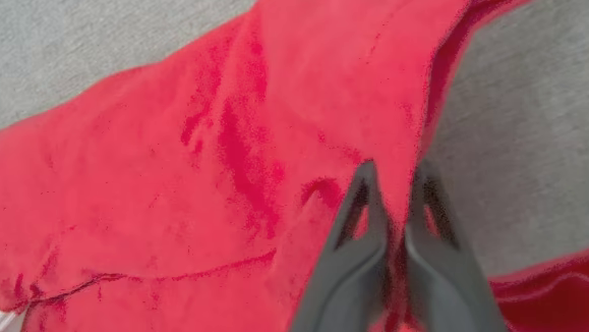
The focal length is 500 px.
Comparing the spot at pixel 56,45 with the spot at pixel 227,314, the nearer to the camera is the spot at pixel 227,314.
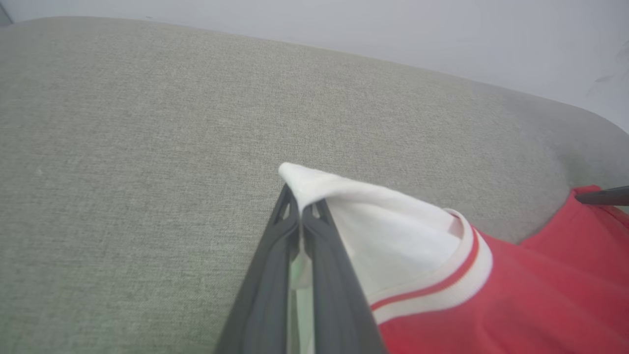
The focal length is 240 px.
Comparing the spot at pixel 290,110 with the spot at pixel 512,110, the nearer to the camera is the spot at pixel 290,110.
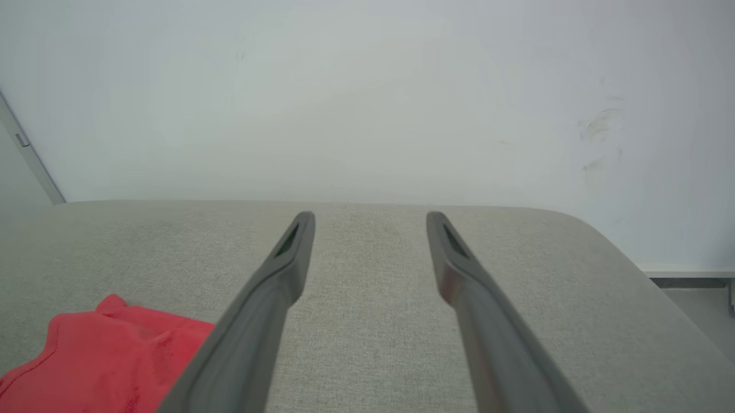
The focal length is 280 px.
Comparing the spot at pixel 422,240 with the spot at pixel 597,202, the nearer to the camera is the spot at pixel 422,240.
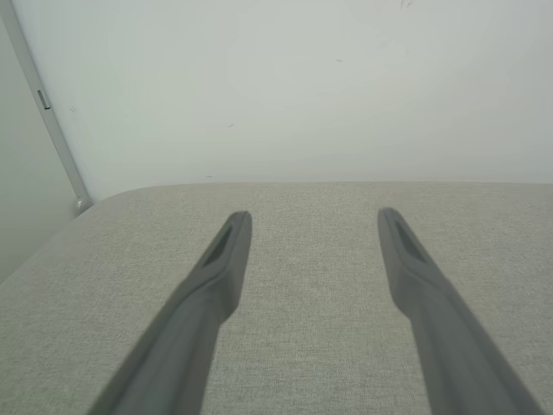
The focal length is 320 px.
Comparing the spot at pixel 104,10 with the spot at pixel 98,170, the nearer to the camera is the spot at pixel 104,10.
